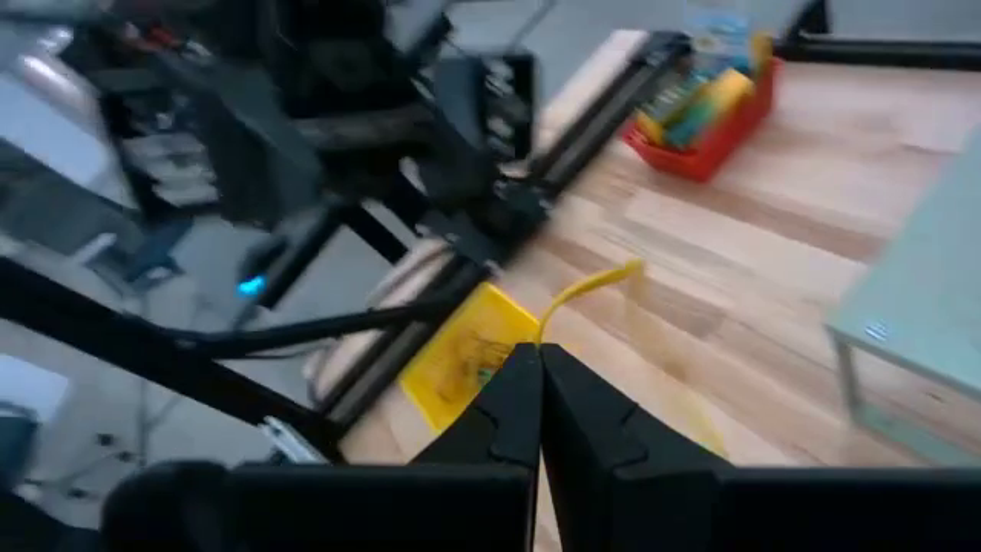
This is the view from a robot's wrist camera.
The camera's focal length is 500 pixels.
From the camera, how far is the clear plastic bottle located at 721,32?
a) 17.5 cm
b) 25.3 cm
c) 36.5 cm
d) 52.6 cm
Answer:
d
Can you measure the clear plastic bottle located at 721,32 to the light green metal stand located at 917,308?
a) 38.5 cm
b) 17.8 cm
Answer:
a
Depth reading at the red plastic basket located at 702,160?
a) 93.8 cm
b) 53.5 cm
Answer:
b
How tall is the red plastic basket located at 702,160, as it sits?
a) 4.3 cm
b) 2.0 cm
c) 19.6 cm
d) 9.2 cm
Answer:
a
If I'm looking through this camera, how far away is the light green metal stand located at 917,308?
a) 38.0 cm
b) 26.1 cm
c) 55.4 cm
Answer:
b
